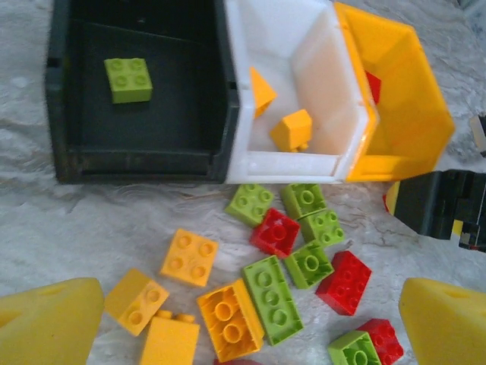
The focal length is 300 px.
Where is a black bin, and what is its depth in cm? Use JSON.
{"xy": [176, 136], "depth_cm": 27.1}
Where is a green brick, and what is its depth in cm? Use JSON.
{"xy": [267, 285], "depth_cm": 24.6}
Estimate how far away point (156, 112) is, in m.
0.272
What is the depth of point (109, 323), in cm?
20.5
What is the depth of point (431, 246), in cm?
34.6
